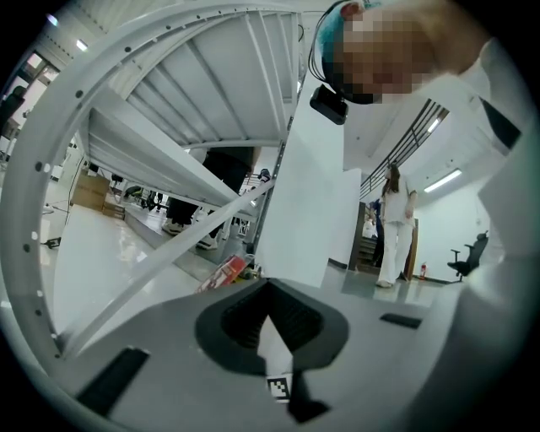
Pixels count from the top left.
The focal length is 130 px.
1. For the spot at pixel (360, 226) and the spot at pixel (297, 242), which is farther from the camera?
the spot at pixel (360, 226)
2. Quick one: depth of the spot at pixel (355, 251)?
202.9 cm
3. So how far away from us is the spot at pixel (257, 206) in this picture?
54.9 cm
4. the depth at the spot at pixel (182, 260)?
59.9 cm
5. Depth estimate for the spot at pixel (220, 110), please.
48.5 cm
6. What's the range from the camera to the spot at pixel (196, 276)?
56.0 cm
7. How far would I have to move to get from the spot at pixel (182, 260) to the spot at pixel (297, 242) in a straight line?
62.7 cm
